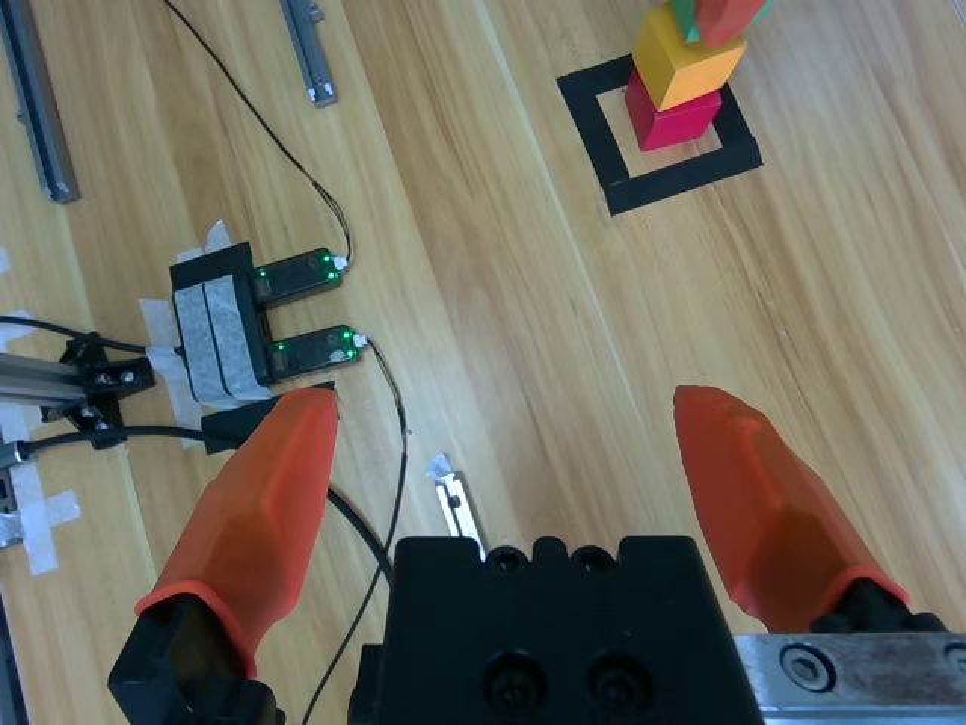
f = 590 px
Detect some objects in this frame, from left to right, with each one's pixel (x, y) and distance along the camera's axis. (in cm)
metal rail: [23, 381], 31.2 cm
metal rail: [38, 112], 39.2 cm
metal rail: [299, 37], 38.8 cm
red block: [654, 129], 35.0 cm
yellow block: [673, 71], 30.1 cm
black tape square: [738, 153], 37.4 cm

